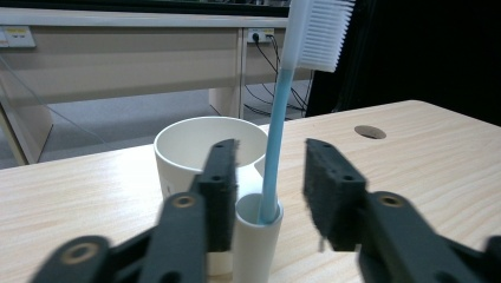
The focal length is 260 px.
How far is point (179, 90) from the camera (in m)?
1.506
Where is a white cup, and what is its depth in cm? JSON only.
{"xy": [184, 140], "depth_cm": 19.2}
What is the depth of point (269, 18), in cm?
104.6
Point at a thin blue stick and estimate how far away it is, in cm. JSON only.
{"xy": [286, 73], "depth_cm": 8.4}
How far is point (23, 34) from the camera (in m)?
1.057
